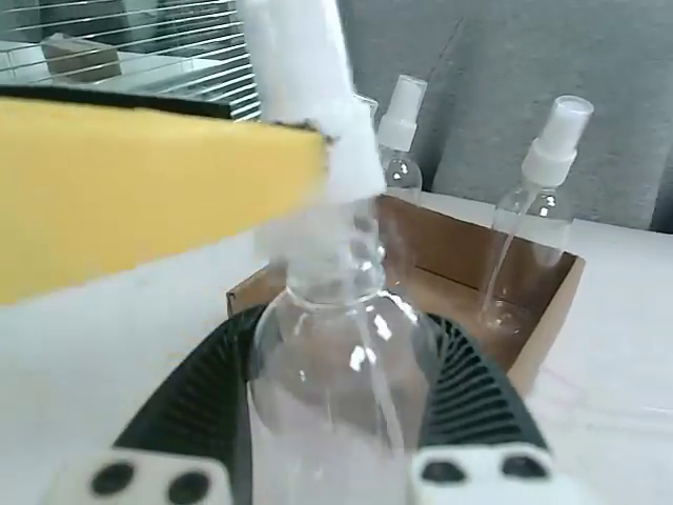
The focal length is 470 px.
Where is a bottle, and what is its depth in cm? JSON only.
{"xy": [403, 173], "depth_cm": 33.4}
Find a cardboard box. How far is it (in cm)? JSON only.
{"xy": [452, 249], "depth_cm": 37.7}
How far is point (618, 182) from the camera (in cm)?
44.4
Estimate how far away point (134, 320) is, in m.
0.356
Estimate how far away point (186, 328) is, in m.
0.351
